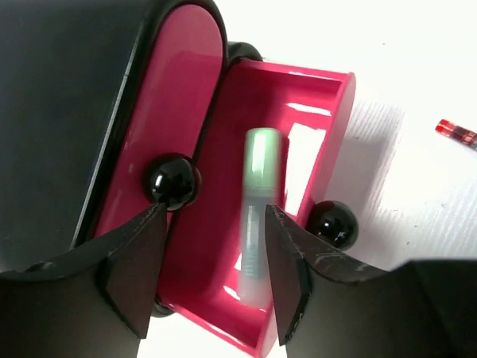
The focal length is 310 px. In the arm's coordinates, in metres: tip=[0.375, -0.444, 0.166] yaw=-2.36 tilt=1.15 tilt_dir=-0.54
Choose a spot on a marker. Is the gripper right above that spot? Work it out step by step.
Marker: pixel (468, 138)
Going straight down, the gripper lands at: (301, 224)
Offset right in the picture ~ 0.124 m
Offset up in the picture ~ 0.057 m
Picture right, in the arm's axes = (cos(yaw), sin(yaw)) = (cos(-2.36), sin(-2.36)) = (-0.710, -0.704)
Picture up, in the arm's axes = (-sin(yaw), cos(yaw)) = (0.704, -0.710)
Move = offset right * picture right + offset up * picture up = 0.124 * (-0.710, -0.704) + 0.057 * (0.704, -0.710) = (-0.048, -0.128) m
New position = tip + move = (0.375, -0.444) + (-0.048, -0.128) = (0.327, -0.572) m
Distance to move = sqrt((-0.048)**2 + (-0.128)**2) = 0.137 m
Lined up (within 0.02 m)? 0.137 >= 0.02, so no
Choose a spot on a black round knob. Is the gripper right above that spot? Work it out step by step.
Black round knob: pixel (332, 221)
Going straight down, the gripper lands at: (301, 224)
Offset right in the picture ~ 0.045 m
Offset up in the picture ~ -0.004 m
Picture right, in the arm's axes = (cos(yaw), sin(yaw)) = (cos(-2.36), sin(-2.36)) = (-0.710, -0.704)
Picture up, in the arm's axes = (-sin(yaw), cos(yaw)) = (0.704, -0.710)
Move = offset right * picture right + offset up * picture up = 0.045 * (-0.710, -0.704) + (-0.004) * (0.704, -0.710) = (-0.035, -0.029) m
New position = tip + move = (0.375, -0.444) + (-0.035, -0.029) = (0.340, -0.473) m
Distance to move = sqrt((-0.035)**2 + (-0.029)**2) = 0.045 m
Lined up (within 0.02 m)? 0.045 >= 0.02, so no
